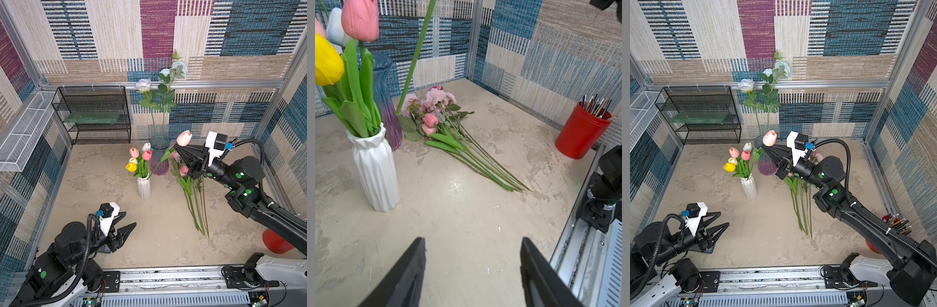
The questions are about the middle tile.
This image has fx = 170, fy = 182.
Could you tell me how far to the left or right the white ribbed vase at 374,164 is from the fingers?
Close to 15.8 centimetres left.
what depth is the white ribbed vase at 374,164 at
Around 27.5 centimetres.
